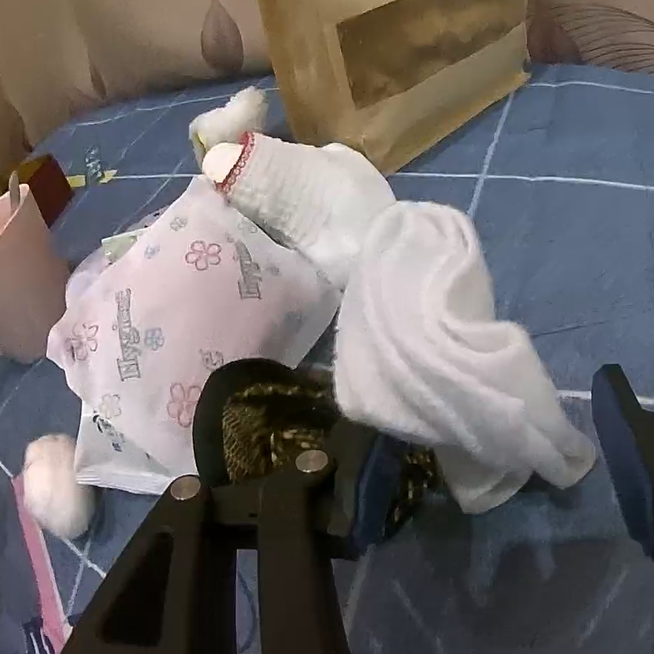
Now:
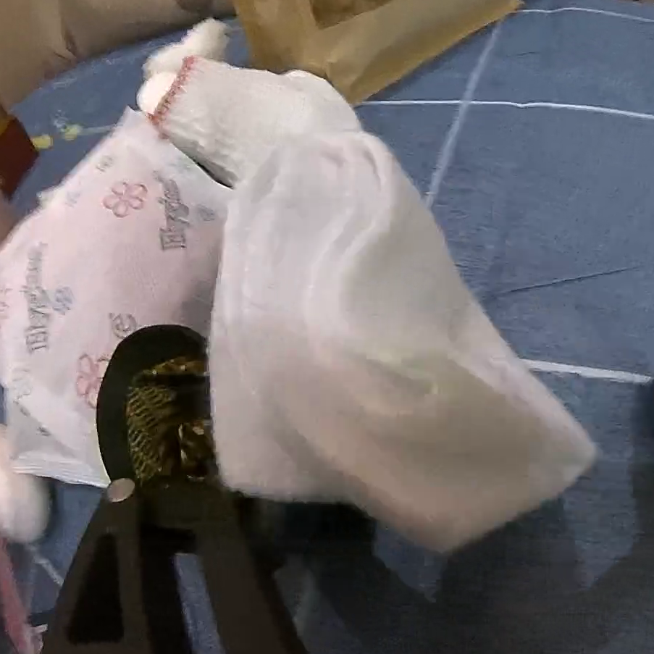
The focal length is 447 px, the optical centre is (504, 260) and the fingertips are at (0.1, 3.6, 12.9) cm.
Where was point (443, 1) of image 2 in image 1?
[462, 80]
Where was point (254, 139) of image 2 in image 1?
[307, 207]
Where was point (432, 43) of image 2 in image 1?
[453, 118]
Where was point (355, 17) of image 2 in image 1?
[387, 98]
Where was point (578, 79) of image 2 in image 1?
[579, 152]
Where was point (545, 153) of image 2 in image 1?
[551, 221]
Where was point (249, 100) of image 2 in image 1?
[302, 174]
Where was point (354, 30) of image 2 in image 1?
[386, 109]
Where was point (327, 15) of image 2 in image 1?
[363, 97]
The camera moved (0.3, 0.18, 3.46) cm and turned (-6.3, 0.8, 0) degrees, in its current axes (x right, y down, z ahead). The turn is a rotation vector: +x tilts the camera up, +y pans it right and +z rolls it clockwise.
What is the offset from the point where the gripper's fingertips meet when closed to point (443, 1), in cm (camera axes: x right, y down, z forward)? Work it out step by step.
Same point in image 1: (462, 80)
Lens distortion: too large to triangulate
Estimated depth ≈ 21.6 cm
Right of the camera ≈ -3.3 cm
Down from the camera ≈ -14.4 cm
Offset = (right, down, depth) - fingertips = (-3.3, -14.4, 21.6) - (0.1, 3.6, 12.9) = (-3.4, -18.0, 8.7) cm
Between the fingers? no
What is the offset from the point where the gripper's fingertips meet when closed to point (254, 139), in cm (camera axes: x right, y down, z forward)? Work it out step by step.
Same point in image 1: (307, 207)
Lens distortion: too large to triangulate
Estimated depth ≈ 13.8 cm
Right of the camera ≈ -8.9 cm
Down from the camera ≈ -4.3 cm
Offset = (right, down, depth) - fingertips = (-8.9, -4.3, 13.8) - (0.1, 3.6, 12.9) = (-9.0, -7.9, 0.9) cm
Between the fingers? no
